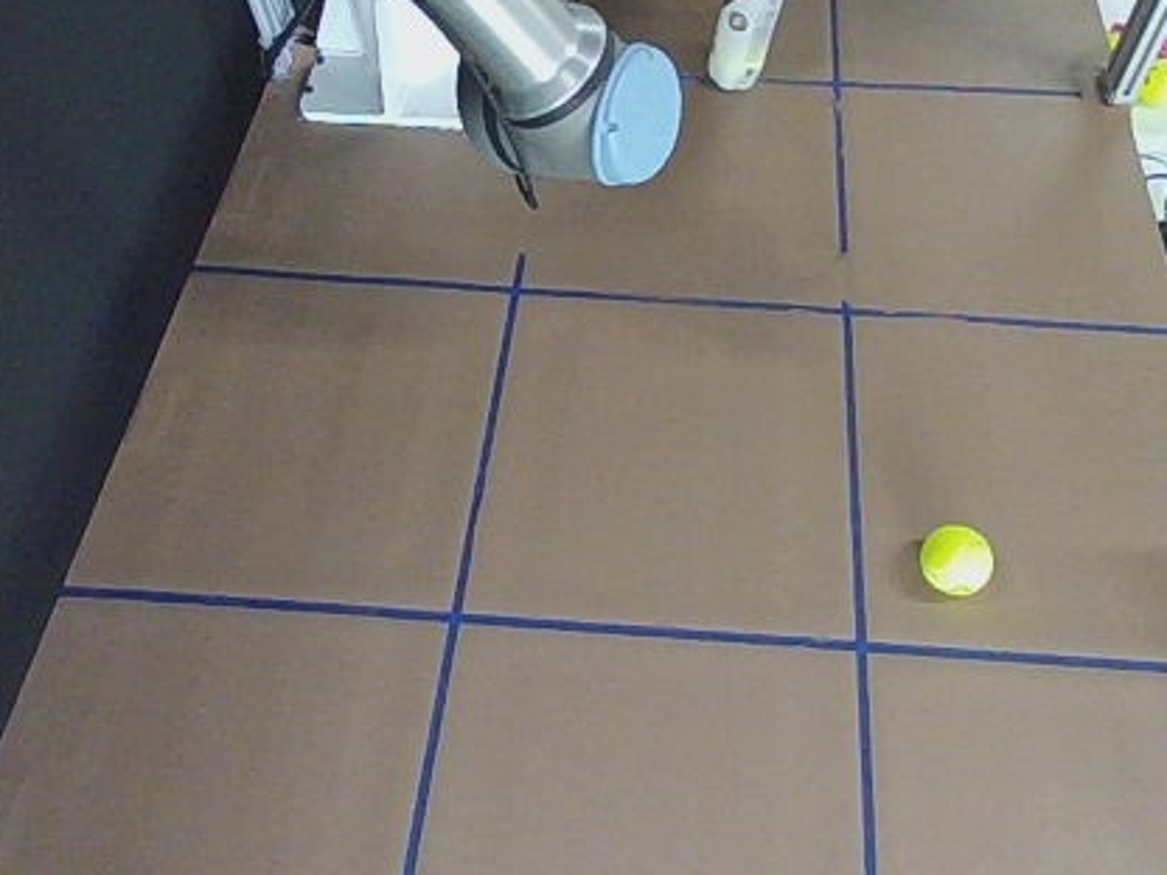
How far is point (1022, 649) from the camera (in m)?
1.007
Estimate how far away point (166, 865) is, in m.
0.898
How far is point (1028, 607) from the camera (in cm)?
103.2
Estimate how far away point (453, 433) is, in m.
1.144
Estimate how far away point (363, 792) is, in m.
0.933
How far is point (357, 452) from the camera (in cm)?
112.9
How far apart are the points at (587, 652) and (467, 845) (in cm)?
19.7
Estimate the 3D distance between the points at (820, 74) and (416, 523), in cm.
84.7
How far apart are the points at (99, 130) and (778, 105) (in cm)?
85.6
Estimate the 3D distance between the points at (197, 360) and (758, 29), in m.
0.808
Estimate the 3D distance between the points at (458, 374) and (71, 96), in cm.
51.5
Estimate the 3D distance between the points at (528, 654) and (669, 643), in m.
0.136
